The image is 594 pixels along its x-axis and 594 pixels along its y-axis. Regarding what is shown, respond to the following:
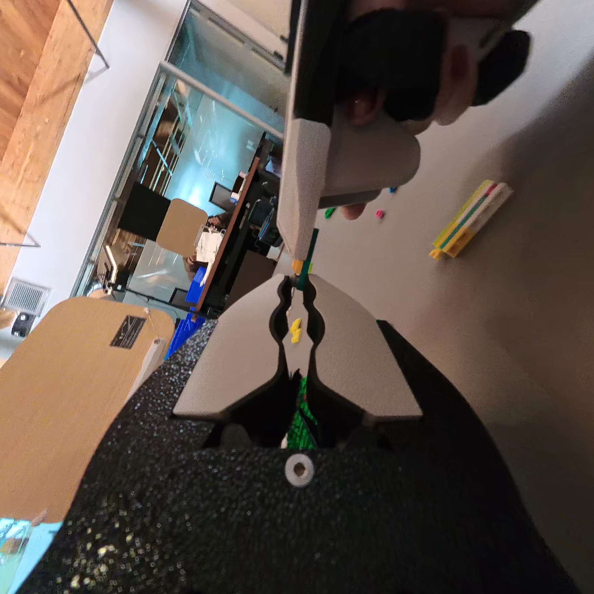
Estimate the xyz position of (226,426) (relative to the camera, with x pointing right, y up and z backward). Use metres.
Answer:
(-0.017, -0.032, -0.061)

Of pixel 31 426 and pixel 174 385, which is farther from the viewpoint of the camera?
pixel 31 426

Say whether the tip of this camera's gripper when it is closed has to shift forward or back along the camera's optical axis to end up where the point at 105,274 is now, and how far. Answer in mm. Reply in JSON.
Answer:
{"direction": "forward", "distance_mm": 1362}

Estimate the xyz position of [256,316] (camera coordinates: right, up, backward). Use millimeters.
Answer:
(-16, -7, -97)

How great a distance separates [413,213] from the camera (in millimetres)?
190

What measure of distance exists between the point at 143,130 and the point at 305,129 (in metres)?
4.45

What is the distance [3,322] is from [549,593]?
464.7 cm

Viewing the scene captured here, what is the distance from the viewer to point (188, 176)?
141.37 inches

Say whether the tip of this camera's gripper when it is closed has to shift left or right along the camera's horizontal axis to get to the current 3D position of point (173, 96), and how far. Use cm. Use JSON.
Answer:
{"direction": "left", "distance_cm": 171.7}

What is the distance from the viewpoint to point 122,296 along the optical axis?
3504mm

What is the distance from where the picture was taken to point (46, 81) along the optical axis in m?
2.88

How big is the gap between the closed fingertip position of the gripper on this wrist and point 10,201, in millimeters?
4531

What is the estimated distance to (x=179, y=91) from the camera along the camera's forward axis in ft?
11.33

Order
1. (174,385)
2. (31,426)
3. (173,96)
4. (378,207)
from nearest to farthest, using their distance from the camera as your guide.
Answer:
(174,385), (378,207), (31,426), (173,96)

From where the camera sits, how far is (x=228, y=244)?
1.82m

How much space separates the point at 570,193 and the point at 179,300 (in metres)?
2.79

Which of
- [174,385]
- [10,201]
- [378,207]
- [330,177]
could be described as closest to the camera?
[174,385]

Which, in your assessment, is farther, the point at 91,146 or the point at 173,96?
the point at 173,96

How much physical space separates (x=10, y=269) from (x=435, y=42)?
4.66m

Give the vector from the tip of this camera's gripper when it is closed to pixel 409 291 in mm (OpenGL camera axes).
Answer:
(73, -6, -20)

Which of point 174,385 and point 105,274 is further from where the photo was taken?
point 105,274

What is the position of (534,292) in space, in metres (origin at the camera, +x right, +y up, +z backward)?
(0.096, 0.002, -0.101)

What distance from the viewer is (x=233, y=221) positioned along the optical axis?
5.499 feet

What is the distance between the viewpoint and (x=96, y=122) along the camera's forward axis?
3138mm

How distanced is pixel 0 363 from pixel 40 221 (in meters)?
1.80

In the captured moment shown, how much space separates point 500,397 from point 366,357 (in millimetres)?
65

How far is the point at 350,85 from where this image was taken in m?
0.09
